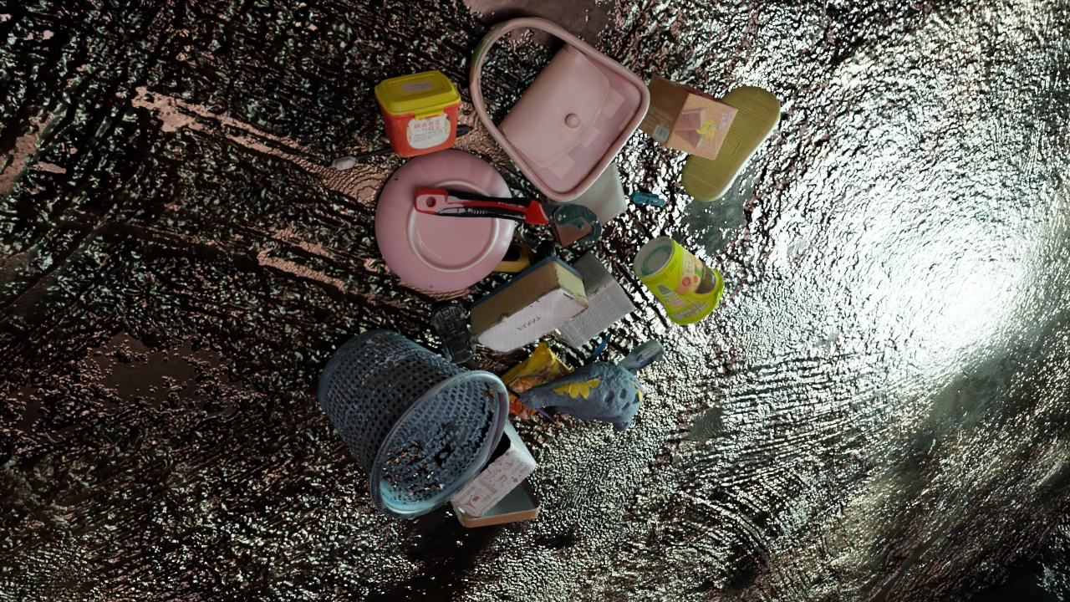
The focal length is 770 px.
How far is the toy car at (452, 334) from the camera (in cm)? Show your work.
Edge pixels: (442, 302), (463, 365)
True size across the line of sight ≈ 9.9 cm
Size in pixels = √((463 - 442)² + (365 - 302)²) = 66 px
Depth = focal length × true size / size in pixels = 770 × 9.9 / 66 = 115.5 cm
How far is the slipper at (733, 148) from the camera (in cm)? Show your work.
Edge pixels: (767, 90), (689, 195)
True size across the line of sight ≈ 19.8 cm
Size in pixels = √((767 - 689)² + (195 - 90)²) = 131 px
Depth = focal length × true size / size in pixels = 770 × 19.8 / 131 = 116.4 cm
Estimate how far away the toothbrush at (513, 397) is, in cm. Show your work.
Edge pixels: (465, 367), (550, 367)
True size across the line of sight ≈ 13.5 cm
Size in pixels = 550 - 465 = 85 px
Depth = focal length × true size / size in pixels = 770 × 13.5 / 85 = 122.3 cm
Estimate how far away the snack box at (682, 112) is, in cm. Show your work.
Edge pixels: (648, 87), (733, 119)
True size across the line of sight ≈ 12.9 cm
Size in pixels = √((733 - 648)² + (119 - 87)²) = 91 px
Depth = focal length × true size / size in pixels = 770 × 12.9 / 91 = 109.2 cm
